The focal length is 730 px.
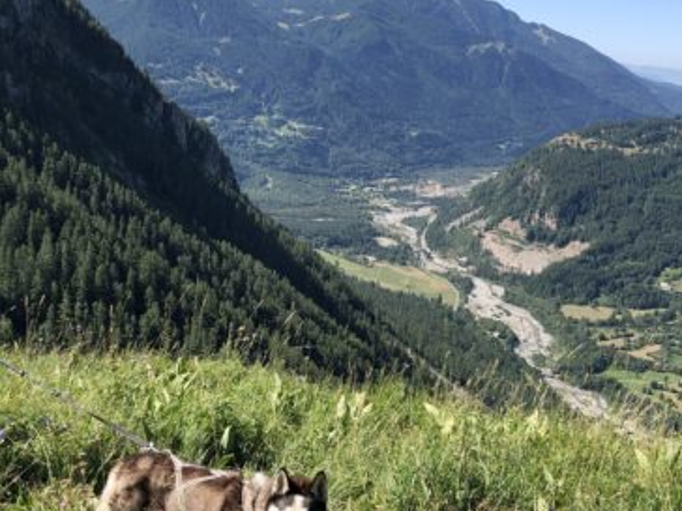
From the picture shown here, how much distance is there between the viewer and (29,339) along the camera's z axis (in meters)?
11.3

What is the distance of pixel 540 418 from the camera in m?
9.18

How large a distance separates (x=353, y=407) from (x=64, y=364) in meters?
4.15

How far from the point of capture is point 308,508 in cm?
494

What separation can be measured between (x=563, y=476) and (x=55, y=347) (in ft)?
26.9

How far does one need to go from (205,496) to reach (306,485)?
1.03 meters

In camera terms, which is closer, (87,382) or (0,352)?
(87,382)

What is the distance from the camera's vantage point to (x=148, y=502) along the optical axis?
227 inches

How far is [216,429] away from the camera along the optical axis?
802cm

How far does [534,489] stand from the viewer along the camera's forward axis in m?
7.16

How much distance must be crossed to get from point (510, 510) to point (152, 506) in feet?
11.4

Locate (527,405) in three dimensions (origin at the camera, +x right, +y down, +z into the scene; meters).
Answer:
(2.78, 2.24, 10.93)

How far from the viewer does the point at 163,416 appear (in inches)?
319

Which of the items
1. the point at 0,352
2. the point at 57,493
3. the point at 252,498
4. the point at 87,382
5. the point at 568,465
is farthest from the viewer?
the point at 0,352

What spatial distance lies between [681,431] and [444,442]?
3347mm

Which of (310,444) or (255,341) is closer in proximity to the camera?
(310,444)

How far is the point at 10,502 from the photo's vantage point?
20.8 feet

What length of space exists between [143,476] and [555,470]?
13.8ft

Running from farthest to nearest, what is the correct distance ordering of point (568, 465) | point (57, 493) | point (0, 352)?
point (0, 352) → point (568, 465) → point (57, 493)

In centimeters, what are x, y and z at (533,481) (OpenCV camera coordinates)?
(193, 228, 734)

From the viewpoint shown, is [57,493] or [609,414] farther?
[609,414]

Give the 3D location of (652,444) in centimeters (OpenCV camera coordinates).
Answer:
(363, 221, 853)

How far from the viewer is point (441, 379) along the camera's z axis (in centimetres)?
1244
